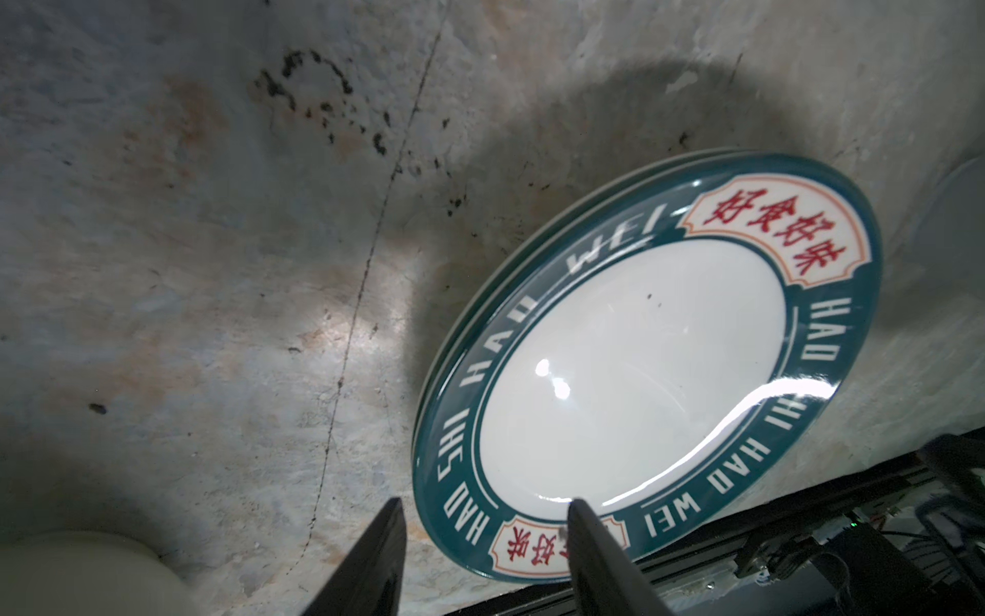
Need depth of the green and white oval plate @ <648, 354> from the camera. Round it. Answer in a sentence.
The depth of the green and white oval plate @ <648, 354> is 0.15 m.
